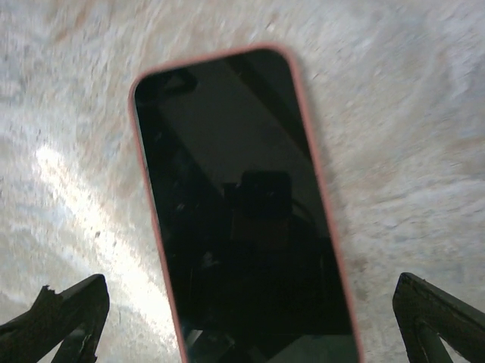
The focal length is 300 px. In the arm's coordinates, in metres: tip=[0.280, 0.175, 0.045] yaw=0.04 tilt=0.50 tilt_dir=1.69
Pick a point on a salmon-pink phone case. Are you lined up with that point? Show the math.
Salmon-pink phone case: at (283, 52)
Spot straight below the gripper: (254, 266)
Error right in the image ~ 0.013 m
Error up in the image ~ 0.091 m
Image right, in the arm's axes = (cos(yaw), sin(yaw)) = (cos(0.04), sin(0.04)) = (0.999, 0.040)
Image up, in the arm's axes = (-sin(yaw), cos(yaw)) = (-0.040, 0.999)
Move = error right * image right + error up * image up = 0.013 * (0.999, 0.040) + 0.091 * (-0.040, 0.999) = (0.009, 0.091) m
Goal = tip + move = (0.280, 0.175) + (0.009, 0.091) = (0.289, 0.266) m
Length of the move = sqrt(0.009**2 + 0.091**2) = 0.091 m
Lined up (within 0.02 m)? 0.091 >= 0.02, so no
